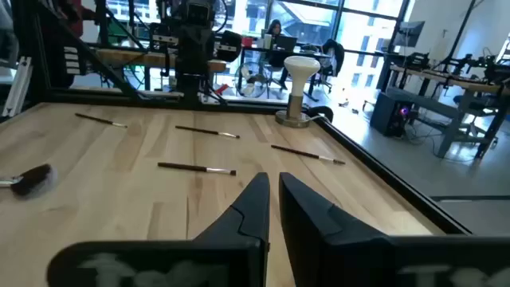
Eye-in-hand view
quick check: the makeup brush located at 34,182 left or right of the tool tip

left

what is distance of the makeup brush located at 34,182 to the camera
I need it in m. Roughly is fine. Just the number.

0.35

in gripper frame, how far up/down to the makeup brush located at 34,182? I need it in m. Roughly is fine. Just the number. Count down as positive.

0.12

